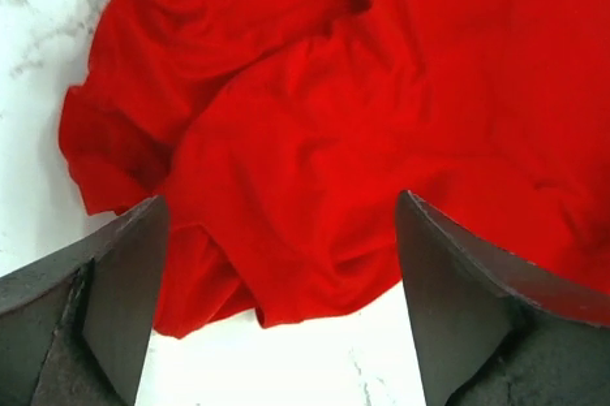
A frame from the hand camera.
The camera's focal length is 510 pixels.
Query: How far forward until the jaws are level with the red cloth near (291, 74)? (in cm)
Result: 15.0cm
